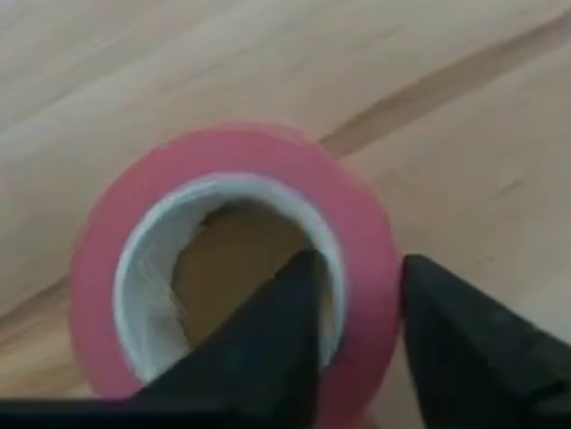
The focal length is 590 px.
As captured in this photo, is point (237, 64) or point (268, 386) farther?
point (237, 64)

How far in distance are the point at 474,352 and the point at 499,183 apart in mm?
62

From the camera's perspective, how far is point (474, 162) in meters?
0.124

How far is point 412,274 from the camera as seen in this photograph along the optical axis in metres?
0.096

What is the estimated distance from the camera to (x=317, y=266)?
101mm

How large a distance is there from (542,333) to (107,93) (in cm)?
11.0

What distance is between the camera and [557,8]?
0.402 feet

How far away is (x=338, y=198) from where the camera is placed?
10.7 cm

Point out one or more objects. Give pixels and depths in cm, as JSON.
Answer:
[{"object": "pink tape roll", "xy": [235, 261], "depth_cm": 13.1}]

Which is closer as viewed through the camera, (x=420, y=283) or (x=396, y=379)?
(x=420, y=283)

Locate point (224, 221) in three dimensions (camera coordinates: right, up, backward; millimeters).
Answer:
(-13, -1, -132)

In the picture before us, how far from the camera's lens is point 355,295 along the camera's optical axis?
0.105 m

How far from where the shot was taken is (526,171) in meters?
0.122

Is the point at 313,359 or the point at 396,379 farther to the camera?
the point at 396,379

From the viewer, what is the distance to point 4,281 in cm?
14.3

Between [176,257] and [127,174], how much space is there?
0.081ft

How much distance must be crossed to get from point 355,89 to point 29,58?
0.268 ft

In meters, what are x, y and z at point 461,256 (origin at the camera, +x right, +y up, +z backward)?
(0.037, -0.009, -0.123)
